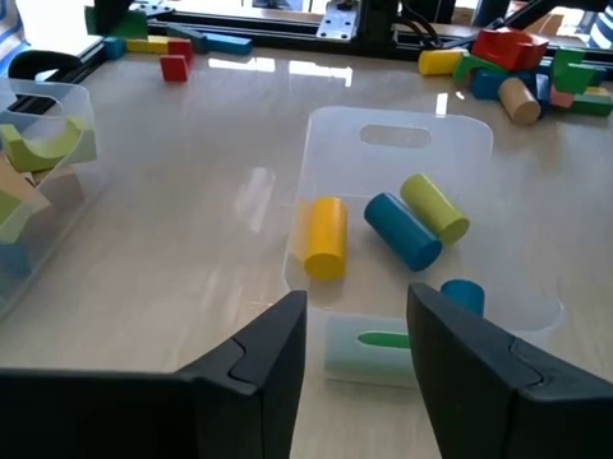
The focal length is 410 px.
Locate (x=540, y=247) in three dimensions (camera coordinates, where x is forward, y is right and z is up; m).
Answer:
(0.337, 0.191, -0.015)

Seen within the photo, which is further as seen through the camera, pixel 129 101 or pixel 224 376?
pixel 129 101

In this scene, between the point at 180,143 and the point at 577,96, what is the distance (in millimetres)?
466

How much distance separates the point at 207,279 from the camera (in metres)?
0.301

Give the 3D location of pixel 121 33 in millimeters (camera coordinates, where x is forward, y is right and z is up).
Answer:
(564, -253, 269)

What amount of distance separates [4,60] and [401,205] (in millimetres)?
3013

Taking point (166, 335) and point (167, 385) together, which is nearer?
point (167, 385)

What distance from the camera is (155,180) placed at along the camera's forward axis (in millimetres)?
380

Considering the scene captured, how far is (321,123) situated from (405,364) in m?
0.186

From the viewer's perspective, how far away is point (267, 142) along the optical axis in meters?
0.430

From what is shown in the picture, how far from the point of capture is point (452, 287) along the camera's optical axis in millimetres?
263

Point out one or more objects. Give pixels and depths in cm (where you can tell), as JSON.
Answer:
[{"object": "blue cylinder", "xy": [404, 232], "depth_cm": 29.8}, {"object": "central clear tub", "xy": [404, 140]}, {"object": "yellow cylinder", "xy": [326, 236], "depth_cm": 29.1}, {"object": "yellow-green cylinder", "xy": [436, 208], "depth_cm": 31.6}]

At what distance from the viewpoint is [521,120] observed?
472mm

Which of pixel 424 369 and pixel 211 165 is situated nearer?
pixel 424 369

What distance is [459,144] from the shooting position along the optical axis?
344mm

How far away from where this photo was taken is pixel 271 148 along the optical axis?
1.388 feet

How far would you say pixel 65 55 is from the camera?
49.7cm

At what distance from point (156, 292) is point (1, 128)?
7.18 inches
